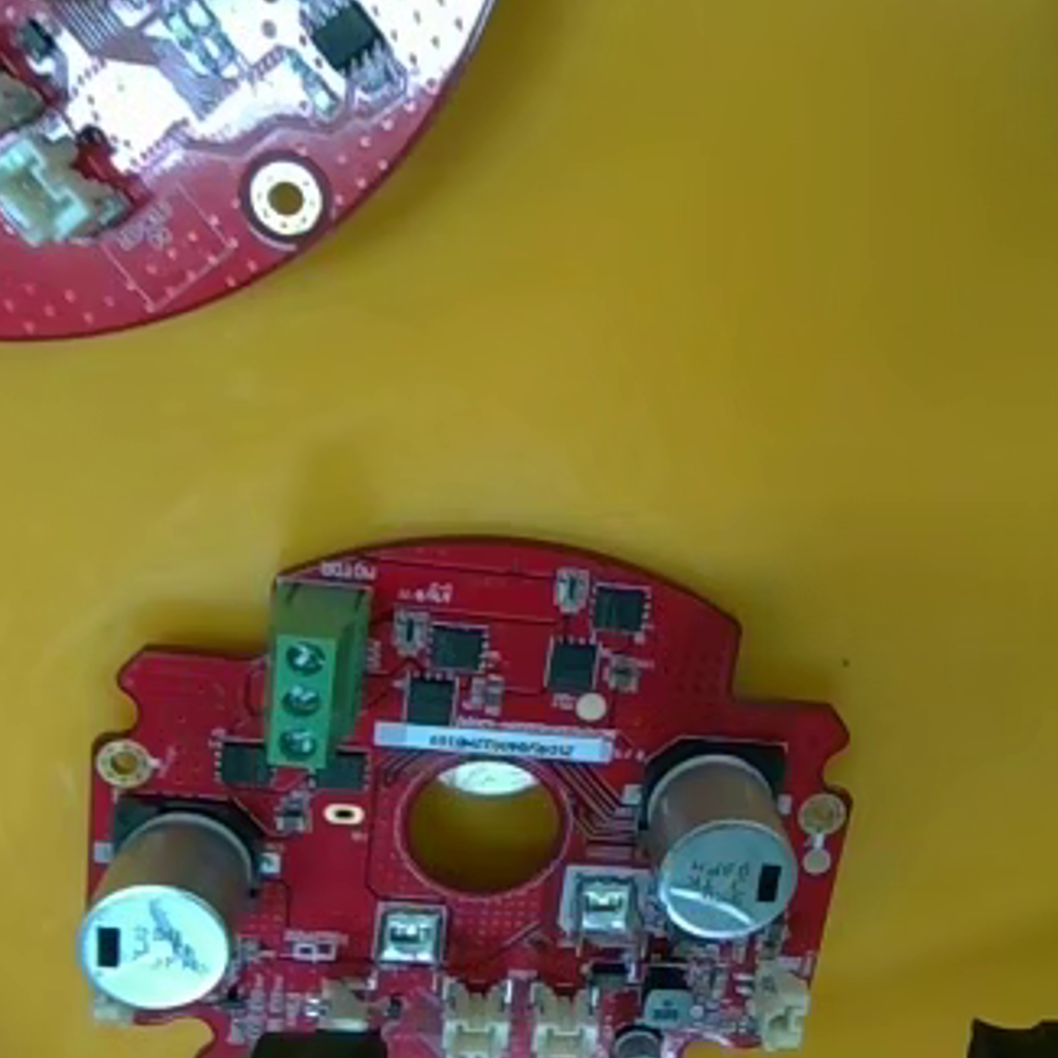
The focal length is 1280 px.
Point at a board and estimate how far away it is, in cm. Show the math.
Pixel: (463, 838)
Edge pixels: (93, 772), (821, 932)
Apparent size = sqrt((821 - 93)**2 + (932 - 772)**2) = 745 px
Physical size ~ 9.3 cm
Distance = focal length * physical size / apparent size = 1280 * 9.3 / 745 = 16.0 cm
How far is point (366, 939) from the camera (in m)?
0.160
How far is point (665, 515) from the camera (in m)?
0.148
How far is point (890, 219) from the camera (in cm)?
13.5
